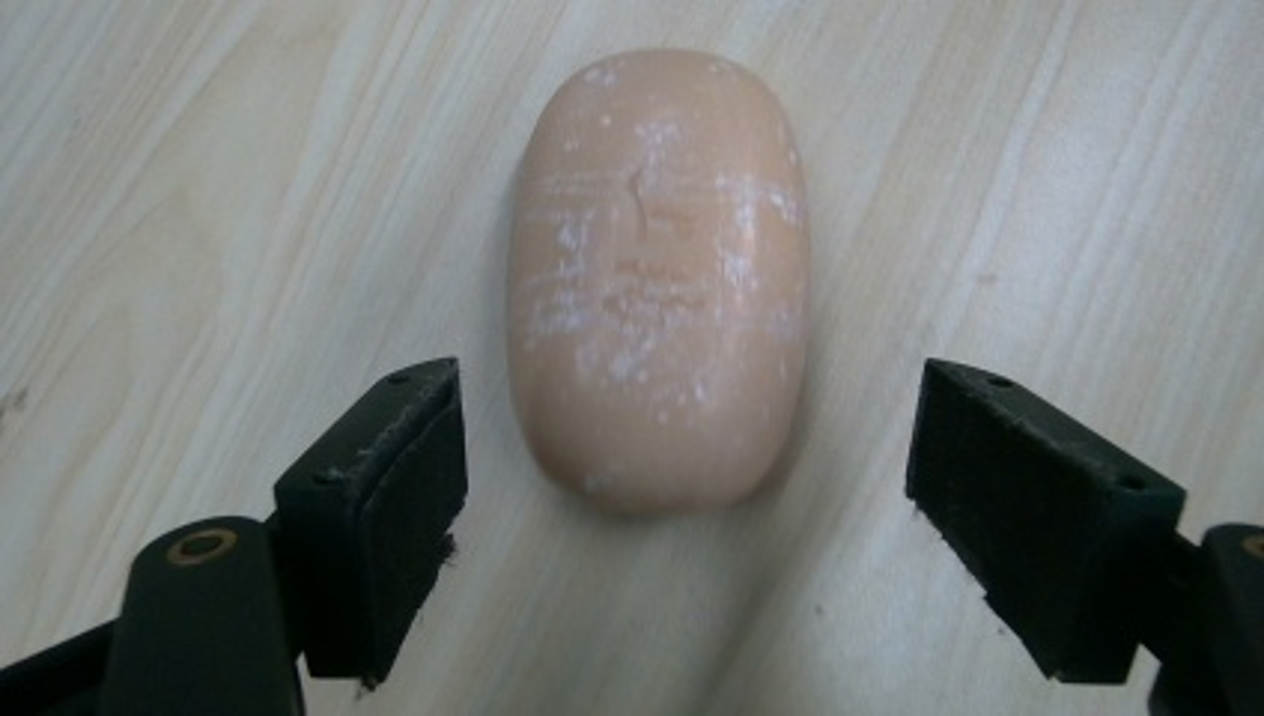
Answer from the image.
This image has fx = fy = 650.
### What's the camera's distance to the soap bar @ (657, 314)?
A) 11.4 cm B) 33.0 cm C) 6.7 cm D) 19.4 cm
A

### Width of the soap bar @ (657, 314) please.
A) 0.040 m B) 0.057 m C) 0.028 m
B

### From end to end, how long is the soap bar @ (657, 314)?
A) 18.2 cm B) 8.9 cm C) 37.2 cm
B

